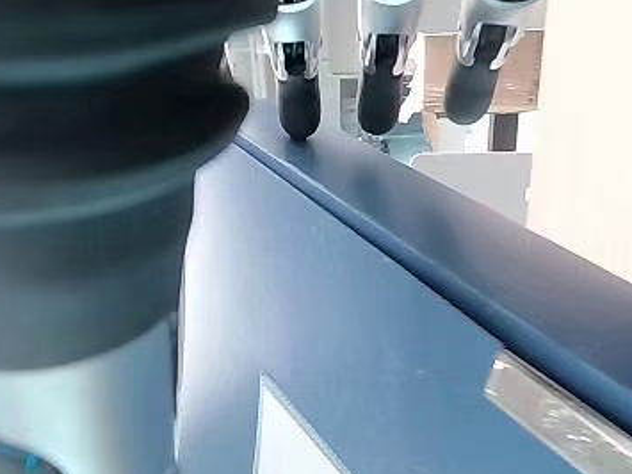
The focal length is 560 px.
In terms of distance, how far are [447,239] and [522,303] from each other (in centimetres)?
2.5

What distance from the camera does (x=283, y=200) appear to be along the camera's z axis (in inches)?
5.93

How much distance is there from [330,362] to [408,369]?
3.2 cm

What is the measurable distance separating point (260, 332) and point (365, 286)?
0.053 m

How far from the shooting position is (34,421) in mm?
68

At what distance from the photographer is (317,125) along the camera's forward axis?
0.172 metres

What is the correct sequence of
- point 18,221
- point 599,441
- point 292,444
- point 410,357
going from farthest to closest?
point 292,444 > point 410,357 > point 599,441 > point 18,221

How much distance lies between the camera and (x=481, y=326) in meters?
0.099

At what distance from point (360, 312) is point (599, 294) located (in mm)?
48

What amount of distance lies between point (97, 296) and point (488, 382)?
6.7 cm

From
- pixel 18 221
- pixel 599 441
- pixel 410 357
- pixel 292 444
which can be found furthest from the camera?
pixel 292 444

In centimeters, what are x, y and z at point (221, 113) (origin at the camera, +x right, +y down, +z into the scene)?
(-1.1, -1.4, 6.4)

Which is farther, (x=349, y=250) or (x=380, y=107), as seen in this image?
(x=380, y=107)

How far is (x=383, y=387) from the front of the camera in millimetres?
122

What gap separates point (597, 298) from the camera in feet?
0.329

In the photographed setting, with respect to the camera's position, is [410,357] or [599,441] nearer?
[599,441]

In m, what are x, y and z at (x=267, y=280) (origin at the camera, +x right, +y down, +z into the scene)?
(-0.014, 0.013, 0.160)

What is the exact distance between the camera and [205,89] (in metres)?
0.063

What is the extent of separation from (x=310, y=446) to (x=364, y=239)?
0.214ft

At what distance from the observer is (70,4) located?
4.7 centimetres

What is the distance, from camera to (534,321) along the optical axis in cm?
9.3

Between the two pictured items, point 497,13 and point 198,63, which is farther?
point 497,13

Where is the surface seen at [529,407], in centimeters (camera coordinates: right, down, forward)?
(3.4, 2.7, 9.1)
